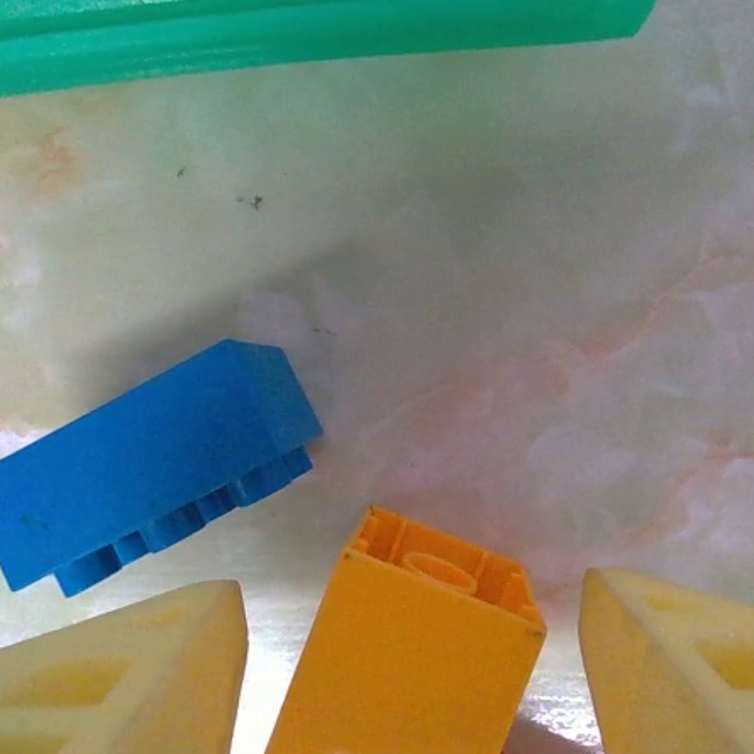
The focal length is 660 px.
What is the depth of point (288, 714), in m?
0.094
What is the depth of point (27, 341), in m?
0.133
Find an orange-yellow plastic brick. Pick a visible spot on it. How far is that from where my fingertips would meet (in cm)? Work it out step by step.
Where the fingertips would meet: pixel (411, 606), depth: about 9.3 cm
Orange-yellow plastic brick: pixel (404, 678), depth: about 9.4 cm
Ahead = object depth - fingertip depth = 9.4 - 9.3 = 0.1 cm
Right of the fingertips: about -0.1 cm
Down from the fingertips: about 1.1 cm
Straight-line distance = sqrt(ahead^2 + right^2 + down^2) = sqrt(0.1^2 + (-0.1)^2 + 1.1^2) = 1.1 cm
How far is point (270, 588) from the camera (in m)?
0.128
